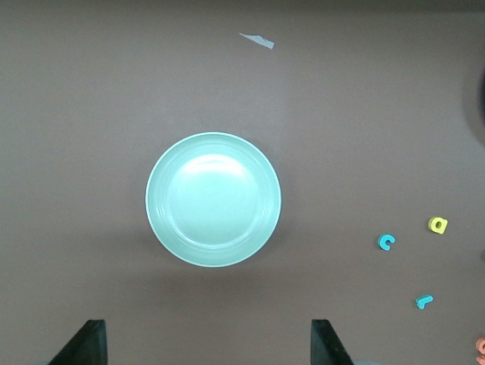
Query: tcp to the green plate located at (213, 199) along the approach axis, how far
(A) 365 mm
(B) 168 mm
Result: (A) 365 mm
